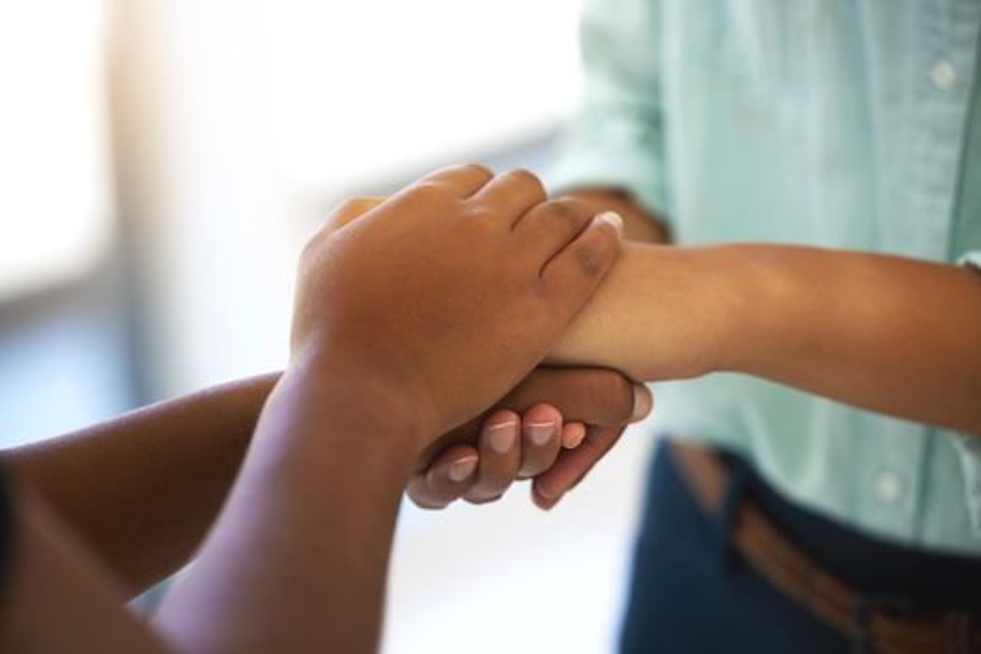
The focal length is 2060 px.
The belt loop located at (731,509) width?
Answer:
The belt loop located at (731,509) is approximately 0.01 m in width.
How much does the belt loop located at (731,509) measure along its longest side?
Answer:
The real-world length of the belt loop located at (731,509) comes to approximately 0.07 m.
